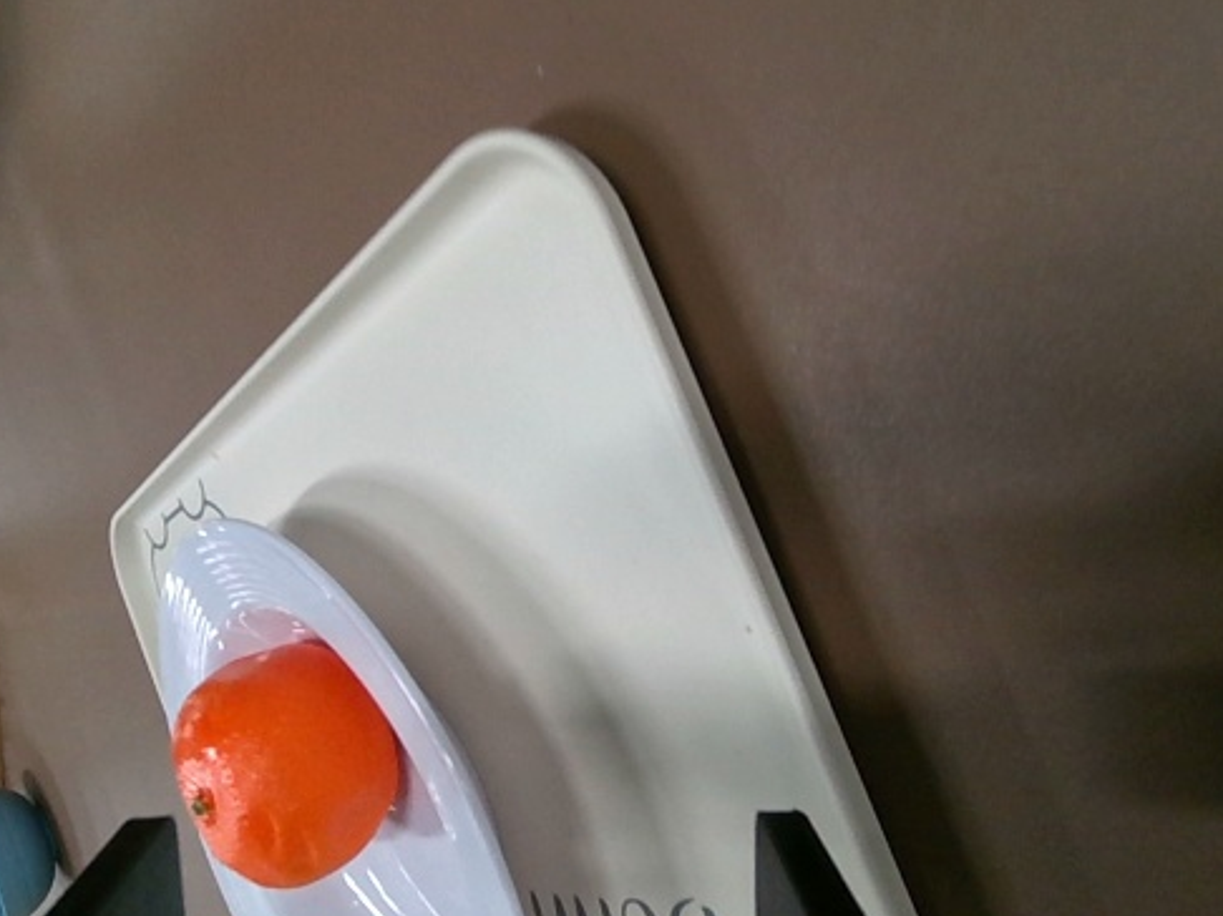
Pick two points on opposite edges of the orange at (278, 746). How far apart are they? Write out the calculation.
True size ≈ 7.1 cm
Endpoints: (236, 662), (338, 867)
Size in the image = √((338 − 236)² + (867 − 662)²) = 229 px
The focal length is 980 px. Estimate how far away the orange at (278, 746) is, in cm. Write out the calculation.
Depth = focal length × true size / size in the image = 980 × 7.1 / 229 = 30.4 cm
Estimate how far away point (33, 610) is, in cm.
71.0
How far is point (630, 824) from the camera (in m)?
0.243
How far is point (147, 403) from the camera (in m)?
0.430
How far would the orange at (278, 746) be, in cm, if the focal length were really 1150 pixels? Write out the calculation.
Depth = focal length × true size / size in the image = 1150 × 7.1 / 229 = 35.7 cm
